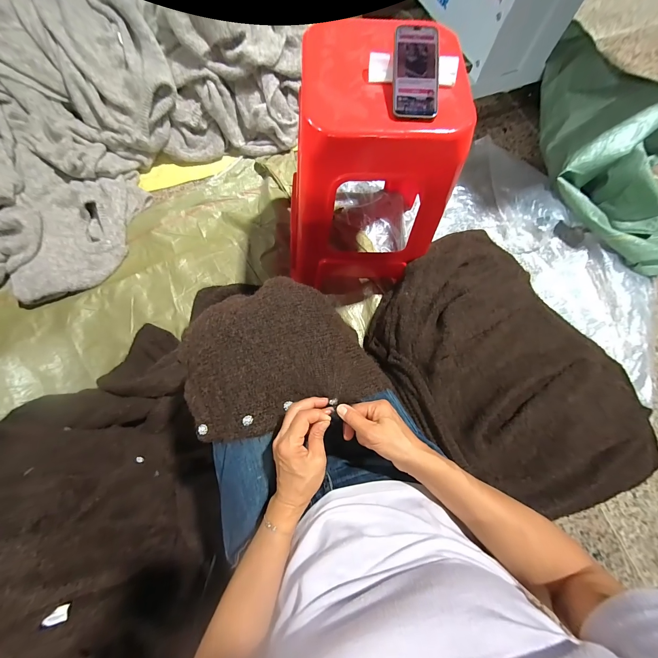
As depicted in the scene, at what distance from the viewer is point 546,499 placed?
0.68 meters

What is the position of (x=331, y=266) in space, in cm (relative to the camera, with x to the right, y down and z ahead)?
(0.9, -21.1, 95.3)

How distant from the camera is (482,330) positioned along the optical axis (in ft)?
2.56

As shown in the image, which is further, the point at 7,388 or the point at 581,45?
the point at 581,45

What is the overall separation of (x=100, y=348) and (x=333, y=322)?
784 mm

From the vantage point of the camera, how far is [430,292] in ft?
2.53

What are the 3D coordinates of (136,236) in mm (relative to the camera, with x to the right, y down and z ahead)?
(-650, -313, 946)

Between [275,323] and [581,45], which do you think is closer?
[275,323]

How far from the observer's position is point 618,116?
86.7cm

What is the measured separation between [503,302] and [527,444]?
37.5 cm

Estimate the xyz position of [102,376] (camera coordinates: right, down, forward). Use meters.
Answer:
(-0.662, 0.140, 0.819)

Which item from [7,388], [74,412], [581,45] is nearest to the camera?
[74,412]

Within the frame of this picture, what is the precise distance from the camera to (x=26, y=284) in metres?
0.84

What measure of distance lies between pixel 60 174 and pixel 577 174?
1711 mm

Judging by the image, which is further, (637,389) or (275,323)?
(637,389)

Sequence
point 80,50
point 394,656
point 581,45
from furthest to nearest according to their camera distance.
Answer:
1. point 581,45
2. point 80,50
3. point 394,656

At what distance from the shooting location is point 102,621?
1.484ft

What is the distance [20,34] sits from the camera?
871 millimetres

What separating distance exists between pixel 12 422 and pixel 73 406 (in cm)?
10.2

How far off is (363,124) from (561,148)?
92.2 centimetres

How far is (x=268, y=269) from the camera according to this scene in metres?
0.94

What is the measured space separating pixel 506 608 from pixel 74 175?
1418 millimetres

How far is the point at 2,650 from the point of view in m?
0.40
